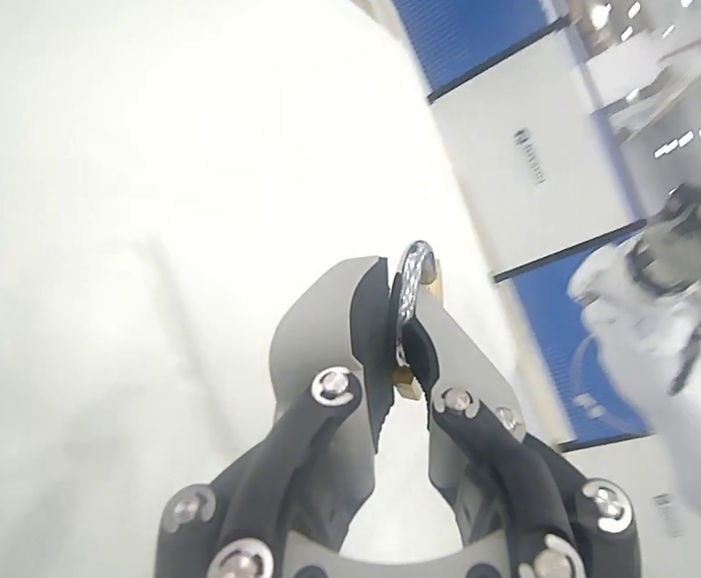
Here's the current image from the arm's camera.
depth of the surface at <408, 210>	497 mm
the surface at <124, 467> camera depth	166 mm
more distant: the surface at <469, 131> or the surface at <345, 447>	the surface at <469, 131>
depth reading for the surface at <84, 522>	150 mm
